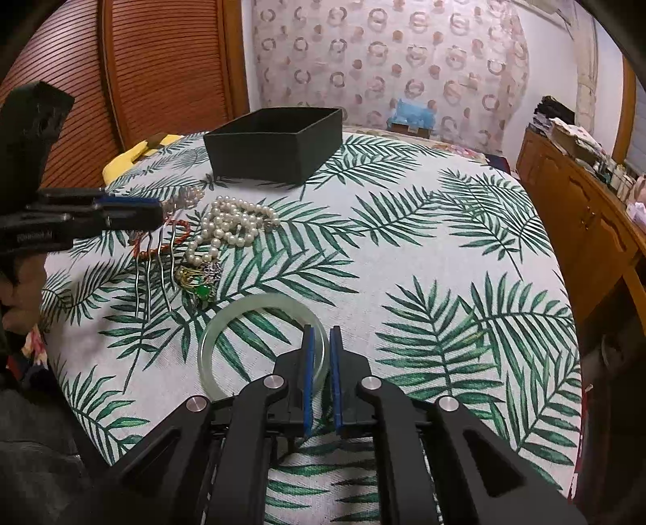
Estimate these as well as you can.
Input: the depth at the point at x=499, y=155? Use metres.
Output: 1.515 metres from the camera.
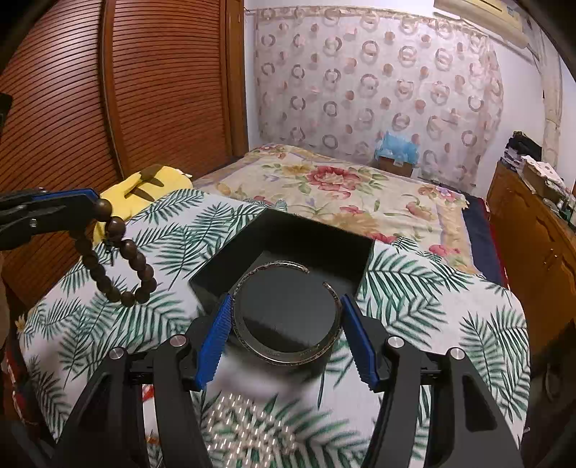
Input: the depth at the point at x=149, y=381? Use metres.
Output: 0.057 metres from the camera.
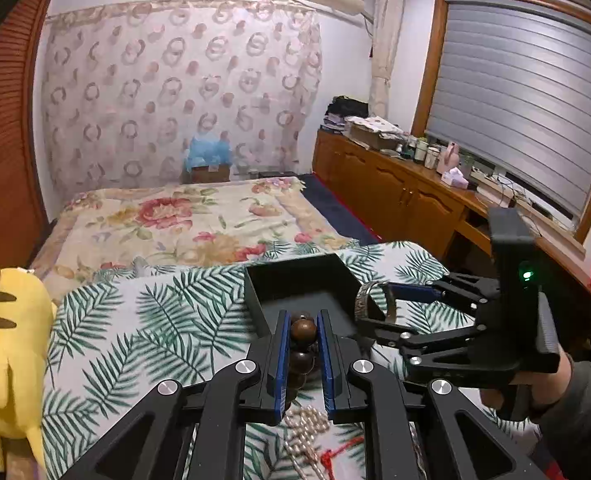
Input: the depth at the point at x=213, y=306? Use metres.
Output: 0.309 metres from the camera.
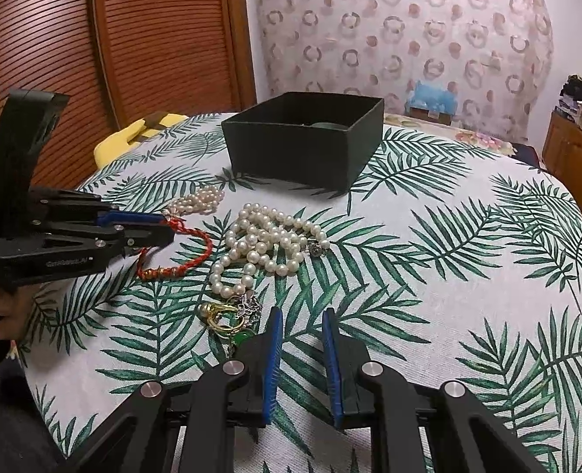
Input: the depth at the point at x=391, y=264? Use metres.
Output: 0.162 metres from the camera.
